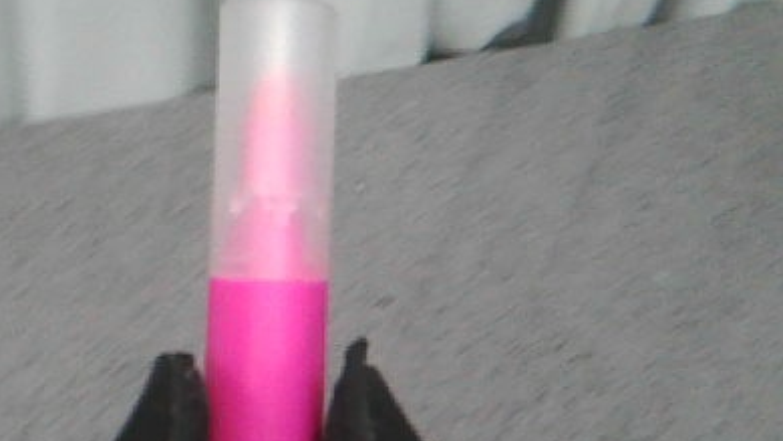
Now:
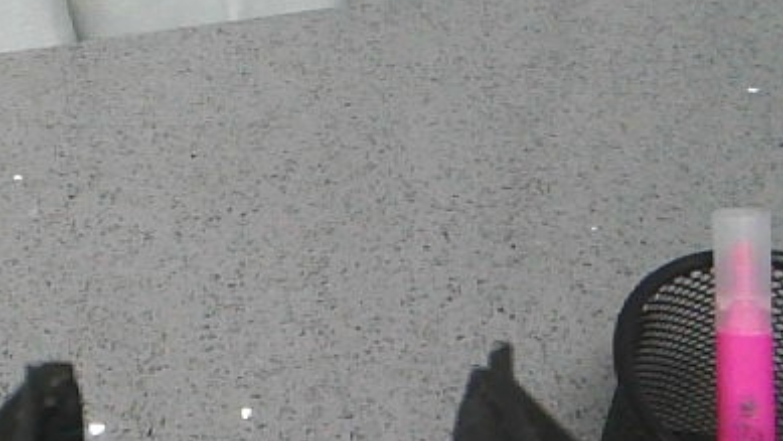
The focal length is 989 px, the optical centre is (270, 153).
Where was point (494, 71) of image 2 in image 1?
[99, 215]
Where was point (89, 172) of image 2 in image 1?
out of view
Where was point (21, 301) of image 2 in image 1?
out of view
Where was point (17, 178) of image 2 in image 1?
out of view
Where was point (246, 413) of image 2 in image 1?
out of view
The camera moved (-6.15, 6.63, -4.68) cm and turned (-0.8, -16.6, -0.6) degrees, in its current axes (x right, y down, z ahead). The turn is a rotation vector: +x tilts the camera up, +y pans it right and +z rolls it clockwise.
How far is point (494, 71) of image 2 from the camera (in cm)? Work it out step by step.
In image 1: (99, 215)
Lens distortion: small
Corrected for the turn = (99, 215) rotated by (0.8, 16.6, 0.6) degrees = (387, 200)
Disparity in y = 200 - 71 = 129 px
Pixels from centre = 200 - 153 = 47 px
Depth = (focal length × move down - pixels from centre × move ahead) / disparity = (989 × 6.63 - 47 × (-4.68)) / 129 = (6557.07 - (-219.96)) / 129 = 6777.03 / 129 = 52.5 cm
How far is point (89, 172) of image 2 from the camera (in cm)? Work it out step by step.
In image 1: out of view, so can't triangulate
Depth by eye ≈ 48.3 cm
